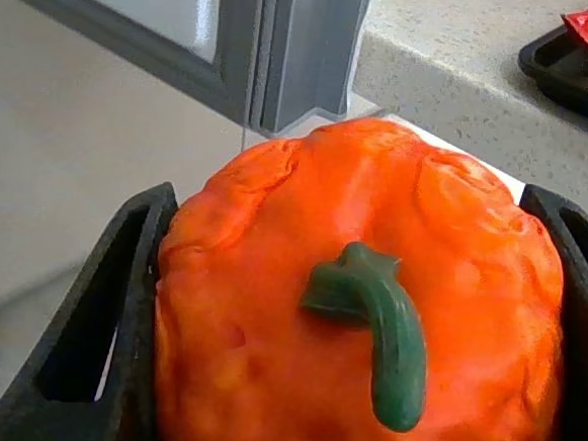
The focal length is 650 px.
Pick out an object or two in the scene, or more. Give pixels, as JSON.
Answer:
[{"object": "green stem", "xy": [397, 346]}]

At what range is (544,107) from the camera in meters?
0.314

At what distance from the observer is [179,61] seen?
0.362 m

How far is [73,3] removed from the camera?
0.388m

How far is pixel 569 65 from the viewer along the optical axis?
322 mm

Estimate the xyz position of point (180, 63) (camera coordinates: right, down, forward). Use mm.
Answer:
(-63, -87, 362)

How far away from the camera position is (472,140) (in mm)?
341

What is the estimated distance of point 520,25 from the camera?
37.9 centimetres

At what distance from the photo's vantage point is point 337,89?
1.209 ft

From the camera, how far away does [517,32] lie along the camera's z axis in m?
0.371

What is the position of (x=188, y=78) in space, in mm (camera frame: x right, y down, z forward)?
(-59, -79, 364)
